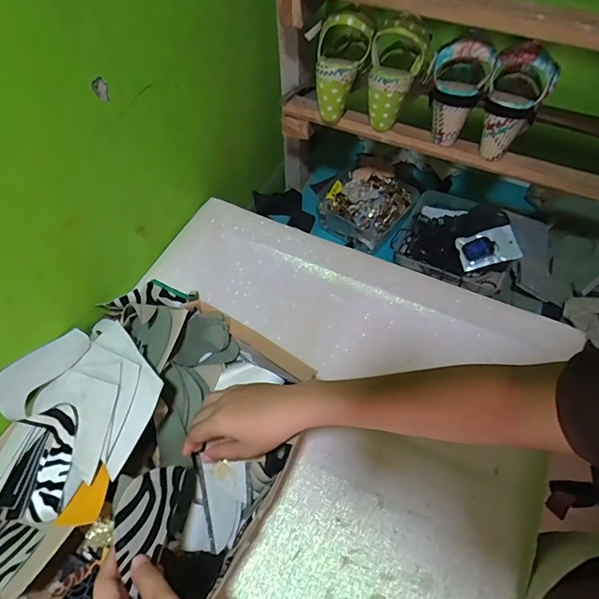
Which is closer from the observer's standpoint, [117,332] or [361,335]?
[117,332]

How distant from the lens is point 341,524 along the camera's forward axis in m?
0.50

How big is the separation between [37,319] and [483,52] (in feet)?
2.11

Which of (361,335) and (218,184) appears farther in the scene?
(218,184)

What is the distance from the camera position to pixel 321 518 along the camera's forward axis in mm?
501

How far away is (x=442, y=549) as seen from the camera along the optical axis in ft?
1.58

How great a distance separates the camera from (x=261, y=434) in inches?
16.30

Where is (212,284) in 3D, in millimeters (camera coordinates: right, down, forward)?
(-129, -23, 657)

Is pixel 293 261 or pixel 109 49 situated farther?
pixel 293 261

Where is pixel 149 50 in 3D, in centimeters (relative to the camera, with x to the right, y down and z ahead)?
(-18.5, -30.7, 54.4)

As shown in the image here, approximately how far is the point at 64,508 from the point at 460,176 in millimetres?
904

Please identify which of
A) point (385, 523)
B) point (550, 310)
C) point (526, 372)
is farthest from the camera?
point (550, 310)

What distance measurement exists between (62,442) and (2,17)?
412mm

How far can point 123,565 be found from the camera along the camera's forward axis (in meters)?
0.34

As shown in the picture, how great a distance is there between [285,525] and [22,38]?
55.2 cm

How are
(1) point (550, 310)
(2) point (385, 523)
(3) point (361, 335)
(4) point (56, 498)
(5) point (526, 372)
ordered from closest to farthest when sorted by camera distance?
(5) point (526, 372) < (4) point (56, 498) < (2) point (385, 523) < (3) point (361, 335) < (1) point (550, 310)

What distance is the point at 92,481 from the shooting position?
0.43 metres

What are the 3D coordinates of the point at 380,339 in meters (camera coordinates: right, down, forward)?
(0.114, 0.056, 0.622)

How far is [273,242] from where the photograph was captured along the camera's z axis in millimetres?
698

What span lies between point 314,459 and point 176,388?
186mm

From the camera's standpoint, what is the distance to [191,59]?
2.033 feet

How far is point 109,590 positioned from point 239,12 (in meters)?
0.74

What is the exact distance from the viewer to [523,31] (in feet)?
1.72
